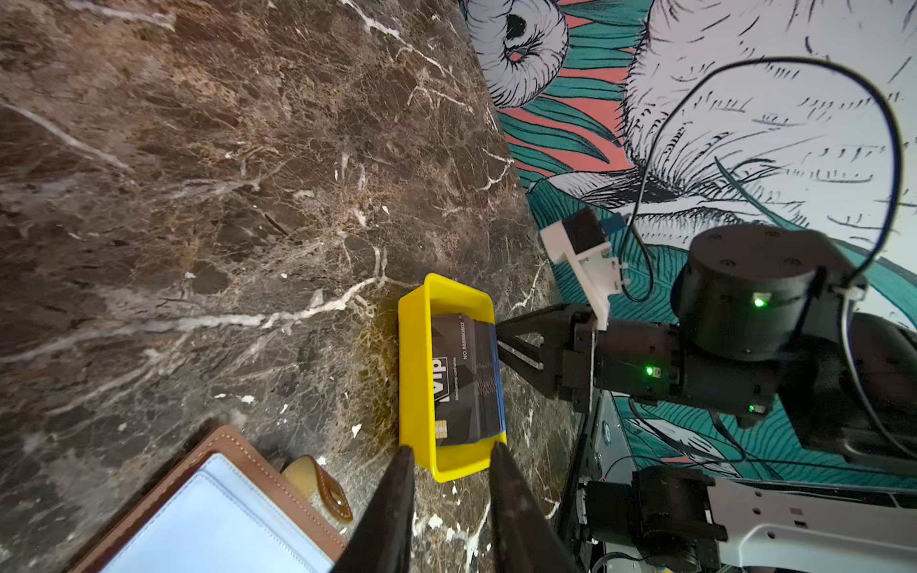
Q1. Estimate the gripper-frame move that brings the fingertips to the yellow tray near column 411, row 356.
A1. 2.5 cm left, then 6.7 cm down, then 12.4 cm forward

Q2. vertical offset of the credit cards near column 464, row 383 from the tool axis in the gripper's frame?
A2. 9.0 cm down

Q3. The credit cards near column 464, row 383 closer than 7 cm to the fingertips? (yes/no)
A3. no

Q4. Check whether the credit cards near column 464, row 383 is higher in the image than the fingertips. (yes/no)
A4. yes

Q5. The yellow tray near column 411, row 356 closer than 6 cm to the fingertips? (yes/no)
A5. no

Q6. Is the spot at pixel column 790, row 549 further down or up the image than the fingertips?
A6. down

